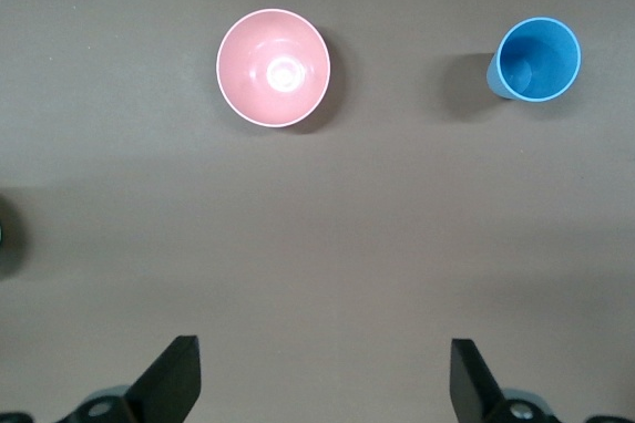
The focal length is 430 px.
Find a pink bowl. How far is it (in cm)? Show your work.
Location: (272, 58)
Endpoints: (273, 9), (273, 126)
Apparent size = 126 − 9 = 117 px
Real size ≈ 13.5 cm
Distance = focal length × real size ÷ apparent size = 430 × 13.5 ÷ 117 = 49.6 cm
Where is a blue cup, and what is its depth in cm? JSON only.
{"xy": [535, 63], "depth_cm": 51.0}
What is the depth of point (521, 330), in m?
0.57
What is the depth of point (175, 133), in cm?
56.9
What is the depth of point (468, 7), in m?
0.52
